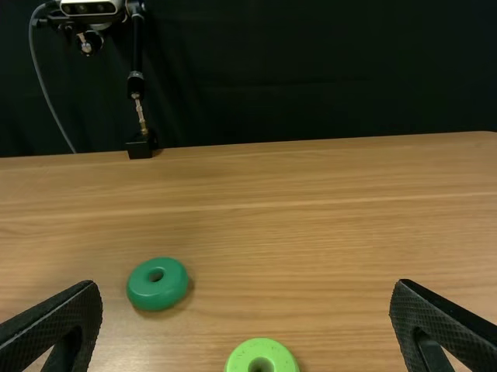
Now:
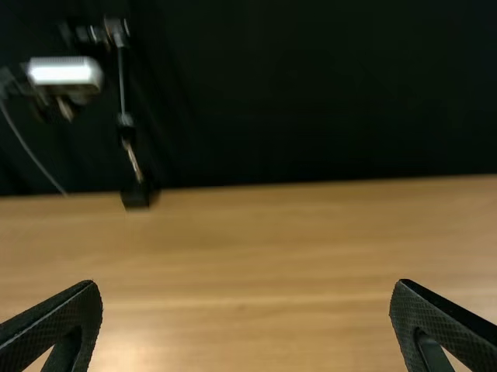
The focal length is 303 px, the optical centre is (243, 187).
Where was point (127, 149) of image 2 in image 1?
[135, 100]
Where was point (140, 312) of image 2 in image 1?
[137, 216]
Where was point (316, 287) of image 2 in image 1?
[309, 196]
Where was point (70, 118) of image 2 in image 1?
[88, 53]
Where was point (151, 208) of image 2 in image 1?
[153, 157]
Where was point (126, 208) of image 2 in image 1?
[131, 158]
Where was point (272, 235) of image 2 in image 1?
[267, 168]
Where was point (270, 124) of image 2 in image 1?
[267, 94]
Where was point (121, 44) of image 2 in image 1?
[137, 14]
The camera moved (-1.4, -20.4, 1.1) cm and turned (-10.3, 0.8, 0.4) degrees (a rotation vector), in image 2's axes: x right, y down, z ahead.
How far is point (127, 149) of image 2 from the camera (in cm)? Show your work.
In image 1: (135, 100)
Lens distortion: small
Without the rotation = (135, 100) rotated by (10.3, -0.8, -0.4) degrees = (121, 37)
Shift in y = 37 - 149 = -112 px
Pixels from centre = 37 - 187 = -150 px
Depth = (focal length · move down - pixels from centre · move ahead) / shift = (303 · (-20.4) - (-150) · 1.1) / (-112) = (-6181.2 - (-165)) / (-112) = -6016.2 / (-112) = 53.7 cm
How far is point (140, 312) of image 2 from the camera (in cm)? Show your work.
In image 1: (137, 216)
Lens distortion: small
Without the rotation = (137, 216) rotated by (10.3, -0.8, -0.4) degrees = (132, 162)
Shift in y = 162 - 312 = -150 px
Pixels from centre = 162 - 187 = -25 px
Depth = (focal length · move down - pixels from centre · move ahead) / shift = (303 · (-20.4) - (-25) · 1.1) / (-150) = (-6181.2 - (-27.5)) / (-150) = -6153.7 / (-150) = 41.0 cm
